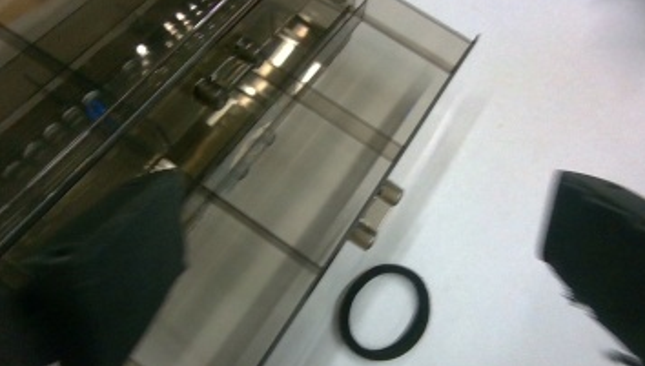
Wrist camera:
### Say the depth of the drawer @ 305,164. Report lengths in cm.
Around 24 centimeters

### What is the true 3D distance from the drawer @ 305,164 to the point at 225,22 (cm)?
Around 11 centimeters

### Camera distance of the point at 197,228 (cm)?
Around 22 centimeters

